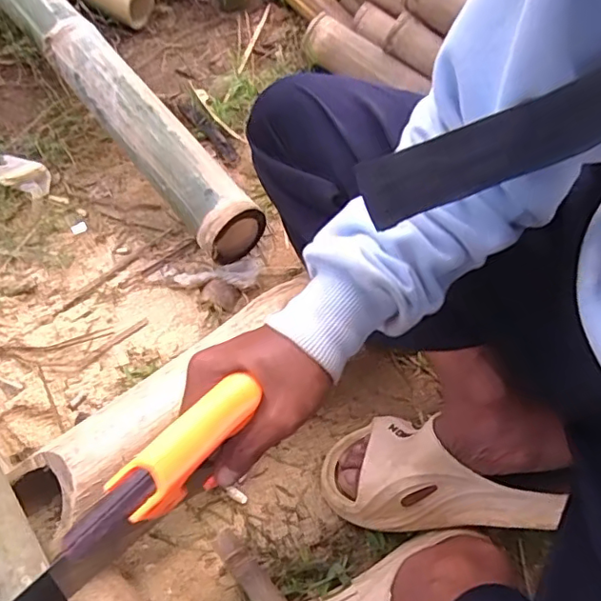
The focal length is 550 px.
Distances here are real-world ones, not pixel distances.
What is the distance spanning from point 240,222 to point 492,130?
394 mm

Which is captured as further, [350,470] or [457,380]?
[350,470]

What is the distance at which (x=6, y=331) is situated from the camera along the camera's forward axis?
2.128 ft

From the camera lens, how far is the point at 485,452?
508 mm

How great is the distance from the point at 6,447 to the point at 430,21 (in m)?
0.793

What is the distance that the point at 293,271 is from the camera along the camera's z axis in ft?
2.389

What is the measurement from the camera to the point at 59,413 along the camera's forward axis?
1.976 ft

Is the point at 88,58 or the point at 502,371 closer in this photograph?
the point at 502,371

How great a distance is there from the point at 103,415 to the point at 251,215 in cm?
29.6

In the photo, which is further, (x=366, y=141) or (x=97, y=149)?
(x=97, y=149)

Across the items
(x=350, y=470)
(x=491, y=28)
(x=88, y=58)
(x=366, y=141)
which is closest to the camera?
(x=491, y=28)

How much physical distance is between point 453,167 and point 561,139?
48mm

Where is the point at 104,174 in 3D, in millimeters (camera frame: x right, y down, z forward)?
(-298, -189, 808)

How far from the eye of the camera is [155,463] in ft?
1.020

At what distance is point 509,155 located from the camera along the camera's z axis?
0.910 feet

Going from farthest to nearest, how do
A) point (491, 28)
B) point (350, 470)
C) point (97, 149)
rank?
point (97, 149) > point (350, 470) > point (491, 28)

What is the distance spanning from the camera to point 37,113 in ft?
2.809

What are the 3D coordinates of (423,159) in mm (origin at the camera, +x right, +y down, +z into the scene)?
(60, -70, 283)

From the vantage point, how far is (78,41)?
736mm

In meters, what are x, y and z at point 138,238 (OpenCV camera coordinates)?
(-0.226, -0.085, 0.742)

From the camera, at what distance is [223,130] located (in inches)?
33.10

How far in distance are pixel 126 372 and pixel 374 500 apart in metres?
0.311

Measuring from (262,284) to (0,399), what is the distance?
340 mm
